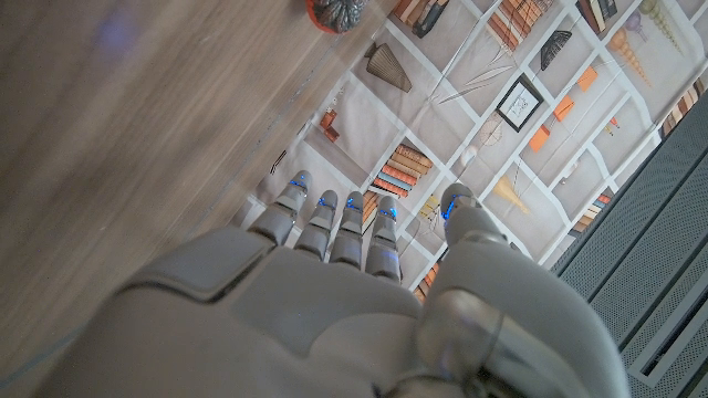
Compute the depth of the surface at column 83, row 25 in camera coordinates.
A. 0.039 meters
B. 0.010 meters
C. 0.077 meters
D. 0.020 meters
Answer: C
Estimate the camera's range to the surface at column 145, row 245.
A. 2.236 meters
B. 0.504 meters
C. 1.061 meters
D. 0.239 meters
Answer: D
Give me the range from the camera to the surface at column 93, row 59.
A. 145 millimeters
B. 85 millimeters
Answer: B
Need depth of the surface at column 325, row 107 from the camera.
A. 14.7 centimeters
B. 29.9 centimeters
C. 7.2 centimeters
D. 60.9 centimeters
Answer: D
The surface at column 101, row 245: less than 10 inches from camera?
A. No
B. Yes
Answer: B
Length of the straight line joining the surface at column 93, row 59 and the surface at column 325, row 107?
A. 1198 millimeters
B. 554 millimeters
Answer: B
